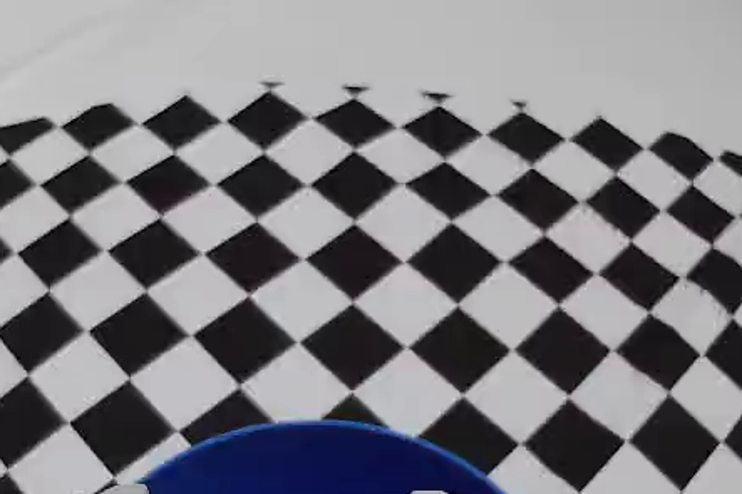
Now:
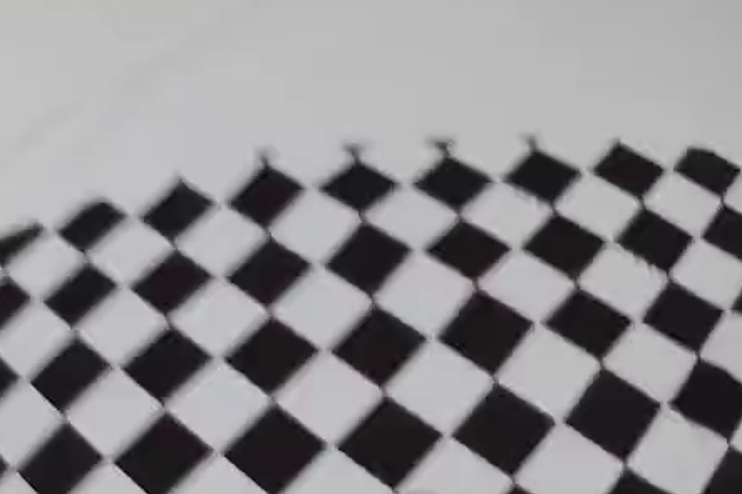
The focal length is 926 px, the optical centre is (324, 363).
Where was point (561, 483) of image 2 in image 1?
[508, 404]
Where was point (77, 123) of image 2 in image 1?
[95, 35]
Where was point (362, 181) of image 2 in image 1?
[357, 118]
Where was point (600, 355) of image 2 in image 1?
[559, 299]
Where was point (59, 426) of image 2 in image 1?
[43, 298]
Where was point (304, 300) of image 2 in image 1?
[290, 214]
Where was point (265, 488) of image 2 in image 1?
[232, 373]
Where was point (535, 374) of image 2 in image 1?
[496, 307]
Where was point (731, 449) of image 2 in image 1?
[669, 399]
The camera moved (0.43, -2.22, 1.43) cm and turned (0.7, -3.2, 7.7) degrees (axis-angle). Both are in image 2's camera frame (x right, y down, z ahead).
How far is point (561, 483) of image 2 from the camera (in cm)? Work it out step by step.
In image 1: (508, 404)
Lens distortion: too large to triangulate
Depth by eye ≈ 21.0 cm
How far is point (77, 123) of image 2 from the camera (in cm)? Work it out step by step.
In image 1: (95, 35)
Lens distortion: too large to triangulate
Depth by eye ≈ 30.6 cm
